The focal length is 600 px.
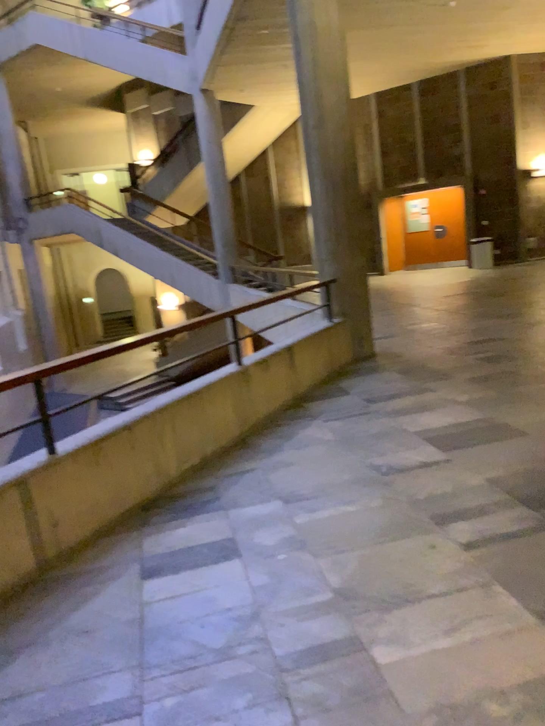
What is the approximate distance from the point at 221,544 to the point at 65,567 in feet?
2.42

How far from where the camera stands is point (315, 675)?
76.3 inches

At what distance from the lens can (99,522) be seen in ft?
10.5

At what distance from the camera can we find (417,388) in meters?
4.86

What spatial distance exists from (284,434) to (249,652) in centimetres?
224

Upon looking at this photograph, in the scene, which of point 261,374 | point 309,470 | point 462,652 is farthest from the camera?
point 261,374

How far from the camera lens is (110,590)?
2.58 metres

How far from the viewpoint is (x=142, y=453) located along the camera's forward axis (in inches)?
140

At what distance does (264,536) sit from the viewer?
287cm

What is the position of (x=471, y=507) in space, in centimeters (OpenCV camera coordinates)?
(96, 73, 289)

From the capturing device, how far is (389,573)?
244 centimetres

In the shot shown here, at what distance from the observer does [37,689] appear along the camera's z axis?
2.03 m

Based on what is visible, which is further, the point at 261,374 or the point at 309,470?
the point at 261,374

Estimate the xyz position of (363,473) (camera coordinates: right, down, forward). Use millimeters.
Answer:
(525, 677, 3441)

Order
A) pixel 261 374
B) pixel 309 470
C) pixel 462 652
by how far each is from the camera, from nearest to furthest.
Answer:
pixel 462 652 < pixel 309 470 < pixel 261 374

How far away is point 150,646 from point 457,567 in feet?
4.01

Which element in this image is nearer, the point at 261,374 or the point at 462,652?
the point at 462,652

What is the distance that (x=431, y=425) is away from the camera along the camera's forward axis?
4062mm

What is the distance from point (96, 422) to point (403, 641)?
2.02 metres

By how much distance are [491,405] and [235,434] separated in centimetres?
184

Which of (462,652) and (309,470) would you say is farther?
(309,470)

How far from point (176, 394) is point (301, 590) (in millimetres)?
1797

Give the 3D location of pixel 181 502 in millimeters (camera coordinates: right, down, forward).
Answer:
(-498, 818, 3355)
